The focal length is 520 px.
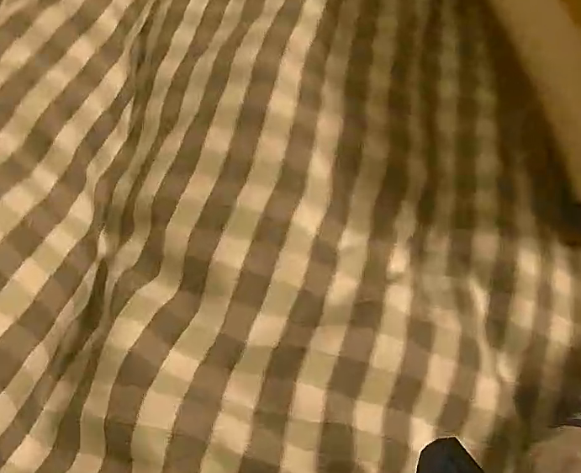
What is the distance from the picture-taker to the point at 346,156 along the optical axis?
0.619ft

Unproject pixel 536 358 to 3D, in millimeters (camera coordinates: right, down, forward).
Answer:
(88, 40, 164)

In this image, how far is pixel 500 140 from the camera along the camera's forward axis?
0.210 metres

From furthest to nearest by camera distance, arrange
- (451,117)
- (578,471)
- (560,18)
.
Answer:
(451,117), (560,18), (578,471)

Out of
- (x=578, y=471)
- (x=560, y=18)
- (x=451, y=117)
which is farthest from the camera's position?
(x=451, y=117)

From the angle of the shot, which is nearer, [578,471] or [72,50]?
[578,471]

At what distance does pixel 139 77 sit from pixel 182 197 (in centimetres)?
6.3

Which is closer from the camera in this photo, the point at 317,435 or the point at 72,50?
the point at 317,435

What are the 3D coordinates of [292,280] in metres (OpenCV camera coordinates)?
(0.001, 0.013, 0.158)

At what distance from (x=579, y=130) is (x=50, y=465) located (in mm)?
200

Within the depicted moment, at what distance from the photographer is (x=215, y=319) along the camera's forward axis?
0.146 meters

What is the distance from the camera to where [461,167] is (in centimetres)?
20.1

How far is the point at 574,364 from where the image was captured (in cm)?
16.4

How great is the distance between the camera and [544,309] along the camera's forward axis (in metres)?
0.174

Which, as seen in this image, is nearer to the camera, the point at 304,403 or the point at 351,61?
the point at 304,403

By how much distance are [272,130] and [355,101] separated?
0.133ft

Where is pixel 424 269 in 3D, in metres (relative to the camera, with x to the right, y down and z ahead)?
(0.046, 0.011, 0.174)

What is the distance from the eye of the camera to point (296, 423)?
5.17 inches

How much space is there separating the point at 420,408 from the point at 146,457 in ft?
0.263

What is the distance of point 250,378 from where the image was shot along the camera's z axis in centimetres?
13.6

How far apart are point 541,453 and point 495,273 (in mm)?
70

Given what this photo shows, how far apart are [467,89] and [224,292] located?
149 millimetres

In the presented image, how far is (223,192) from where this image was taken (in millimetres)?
168
